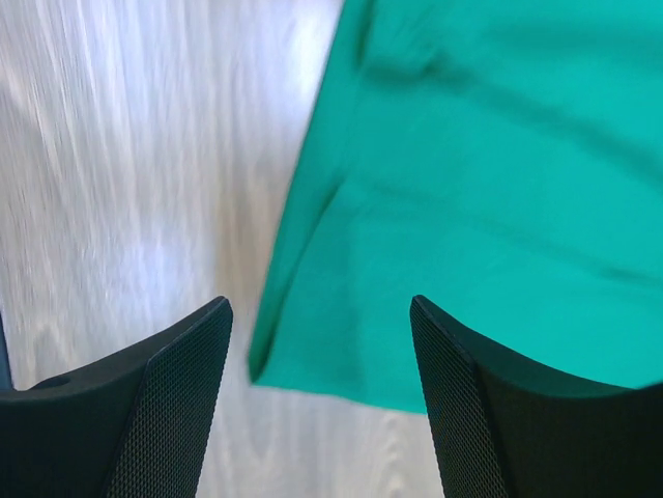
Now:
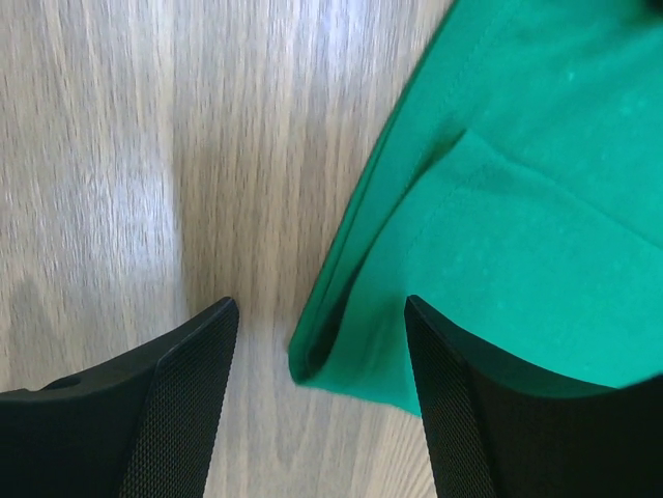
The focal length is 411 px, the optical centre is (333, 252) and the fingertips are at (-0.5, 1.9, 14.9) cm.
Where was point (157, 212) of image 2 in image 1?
[135, 267]
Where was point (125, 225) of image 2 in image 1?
[113, 280]
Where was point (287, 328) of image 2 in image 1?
[245, 339]
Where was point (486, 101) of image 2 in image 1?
[357, 157]
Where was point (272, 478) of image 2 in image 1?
[252, 471]
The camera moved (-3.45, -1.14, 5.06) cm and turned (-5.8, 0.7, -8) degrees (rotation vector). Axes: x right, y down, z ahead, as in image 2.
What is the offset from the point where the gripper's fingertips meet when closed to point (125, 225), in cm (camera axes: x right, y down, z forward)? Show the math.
Match in image 1: (113, 280)
Lens distortion: small, but the parallax is too slight for a reliable depth
Depth ≈ 13.6 cm
Right of the camera = (x - centre x) * depth / focal length = (125 - 333) * 13.6 / 411 = -6.9 cm
Down from the camera = (y - centre y) * depth / focal length = (225 - 252) * 13.6 / 411 = -0.9 cm
Offset = (right, down, depth) - fingertips = (-6.9, -0.9, 13.6) - (-0.5, 1.9, 14.9) = (-6.4, -2.8, -1.3) cm
Is that point where the fingertips would close? no
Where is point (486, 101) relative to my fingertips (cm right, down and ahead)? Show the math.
Match in image 1: (357, 157)
Lens distortion: small
With the camera's turn undone = (357, 157) rotated by (5.8, -0.7, 8) degrees = (369, 116)
Shift in x = 369 - 486 = -117 px
Pixels from centre = 369 - 333 = 36 px
Depth = (focal length * move right - pixels from centre * move ahead) / shift = (411 * (-3.45) - 36 * 5.06) / (-117) = (-1417.95 - 182.16) / (-117) = -1600.11 / (-117) = 13.7 cm
Right of the camera = (x - centre x) * depth / focal length = (486 - 333) * 13.7 / 411 = 5.1 cm
Down from the camera = (y - centre y) * depth / focal length = (101 - 252) * 13.7 / 411 = -5.0 cm
Offset = (right, down, depth) - fingertips = (5.1, -5.0, 13.7) - (-0.5, 1.9, 14.9) = (5.6, -6.9, -1.2) cm
Is that point where the fingertips would close? no
